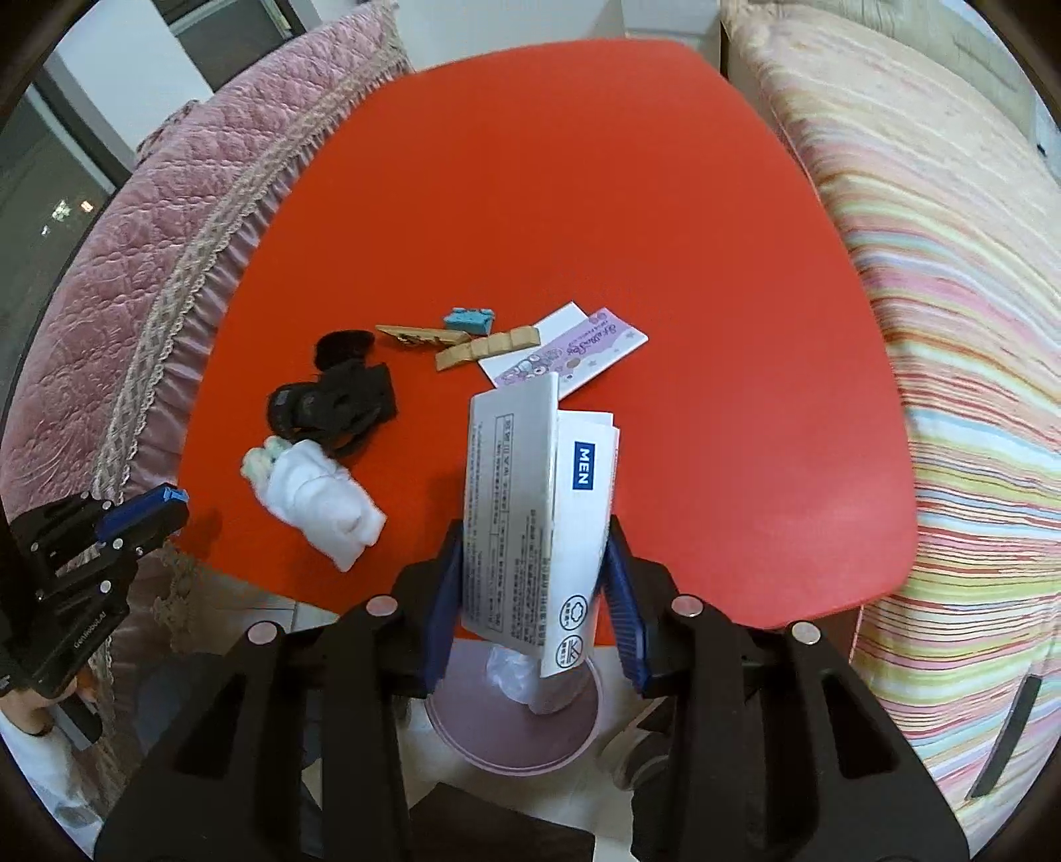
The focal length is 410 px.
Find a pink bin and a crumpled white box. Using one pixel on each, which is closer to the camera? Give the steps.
Pink bin: pixel (463, 737), depth ~ 39.7 cm
Crumpled white box: pixel (530, 518), depth ~ 8.9 cm
Depths: 8.9 < 39.7
Closer: crumpled white box
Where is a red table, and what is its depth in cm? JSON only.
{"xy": [597, 198], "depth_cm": 25.3}
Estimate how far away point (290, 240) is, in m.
0.32
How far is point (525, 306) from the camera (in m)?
0.23
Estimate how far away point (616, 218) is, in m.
0.24
